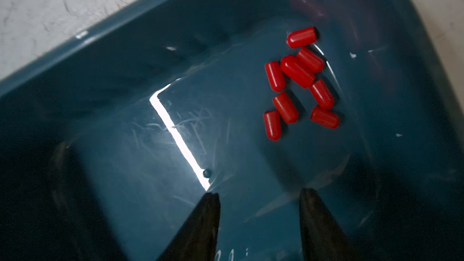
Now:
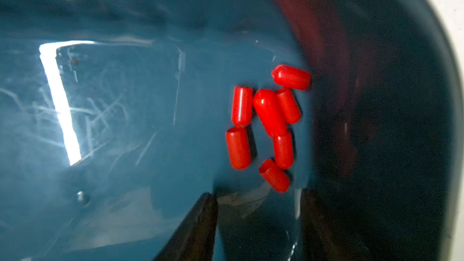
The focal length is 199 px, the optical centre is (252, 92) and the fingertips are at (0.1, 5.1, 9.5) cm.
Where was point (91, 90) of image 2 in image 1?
[188, 107]
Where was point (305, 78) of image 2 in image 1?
[311, 32]
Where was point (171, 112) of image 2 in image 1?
[234, 101]
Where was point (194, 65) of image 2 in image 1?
[235, 64]
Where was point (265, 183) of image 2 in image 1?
[319, 126]
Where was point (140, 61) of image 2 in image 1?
[205, 78]
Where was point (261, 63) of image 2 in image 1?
[277, 39]
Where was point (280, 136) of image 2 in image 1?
[314, 85]
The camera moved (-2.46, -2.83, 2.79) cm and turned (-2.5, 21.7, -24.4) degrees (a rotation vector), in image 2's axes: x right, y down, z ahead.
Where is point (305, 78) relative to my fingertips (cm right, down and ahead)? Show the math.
Match in image 1: (311, 32)
Lens distortion: small
Without the rotation = (311, 32) rotated by (2.5, -21.7, 24.4) degrees = (257, 39)
Shift in x = 257 - 305 = -48 px
Pixels from centre = 257 - 252 = 5 px
Depth = (focal length * move right - pixels from centre * move ahead) / shift = (199 * (-2.46) - 5 * 2.79) / (-48) = (-489.54 - 13.95) / (-48) = -503.49 / (-48) = 10.5 cm
Right of the camera = (x - centre x) * depth / focal length = (305 - 252) * 10.5 / 199 = 2.8 cm
Down from the camera = (y - centre y) * depth / focal length = (78 - 92) * 10.5 / 199 = -0.7 cm
Offset = (right, down, depth) - fingertips = (2.8, -0.7, 10.5) - (0.1, 5.1, 9.5) = (2.7, -5.8, 1.0) cm
Between the fingers? no
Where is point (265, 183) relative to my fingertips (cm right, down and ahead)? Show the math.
Match in image 1: (319, 126)
Lens distortion: small
Without the rotation = (319, 126) rotated by (2.5, -21.7, 24.4) degrees = (226, 124)
Shift in y = 124 - 183 = -59 px
Pixels from centre = 124 - 92 = 32 px
Depth = (focal length * move down - pixels from centre * move ahead) / shift = (199 * (-2.83) - 32 * 2.79) / (-59) = (-563.17 - 89.28) / (-59) = -652.45 / (-59) = 11.1 cm
Right of the camera ~ 0.7 cm
Down from the camera ~ 4.7 cm
Offset = (right, down, depth) - fingertips = (0.7, 4.7, 11.1) - (0.1, 5.1, 9.5) = (0.6, -0.4, 1.6) cm
Between the fingers? no
